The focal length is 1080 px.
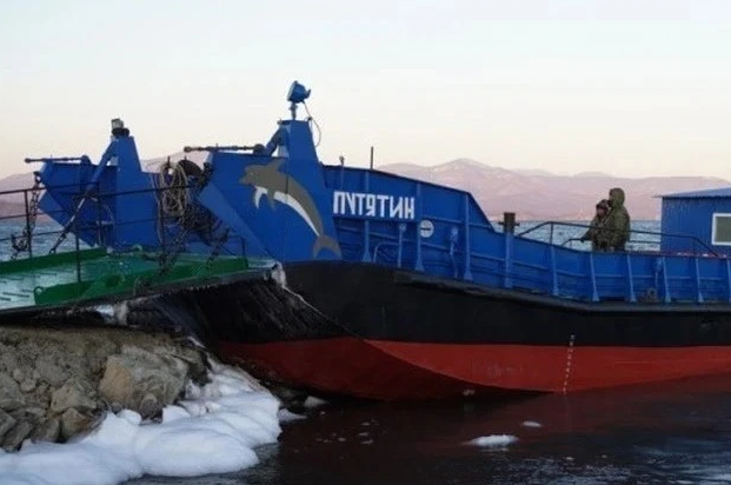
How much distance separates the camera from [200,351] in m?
12.4

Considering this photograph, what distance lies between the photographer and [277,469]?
32.2 feet

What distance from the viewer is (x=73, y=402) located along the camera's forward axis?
9.91 metres

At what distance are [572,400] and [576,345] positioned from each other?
2.69 feet

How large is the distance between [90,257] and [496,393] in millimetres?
5401

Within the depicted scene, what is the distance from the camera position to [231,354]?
42.0 feet

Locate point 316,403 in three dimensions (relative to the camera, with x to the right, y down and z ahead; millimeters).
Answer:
(-599, 1949, 13043)

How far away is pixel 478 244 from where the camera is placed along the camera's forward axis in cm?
1325

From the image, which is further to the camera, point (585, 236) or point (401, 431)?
point (585, 236)

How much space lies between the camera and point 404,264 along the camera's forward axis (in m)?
12.6

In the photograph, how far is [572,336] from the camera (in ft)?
45.9

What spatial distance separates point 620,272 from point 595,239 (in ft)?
3.96

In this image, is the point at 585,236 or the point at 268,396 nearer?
the point at 268,396

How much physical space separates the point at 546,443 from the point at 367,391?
2788 millimetres

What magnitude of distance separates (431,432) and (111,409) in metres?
3.36

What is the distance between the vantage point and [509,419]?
1228 centimetres

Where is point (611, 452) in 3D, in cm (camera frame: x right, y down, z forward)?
(246, 210, 1061)

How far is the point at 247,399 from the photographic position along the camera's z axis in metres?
11.9

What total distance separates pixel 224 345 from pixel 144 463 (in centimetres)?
325

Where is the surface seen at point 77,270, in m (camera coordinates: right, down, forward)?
(-3.09, 0.30, 11.71)
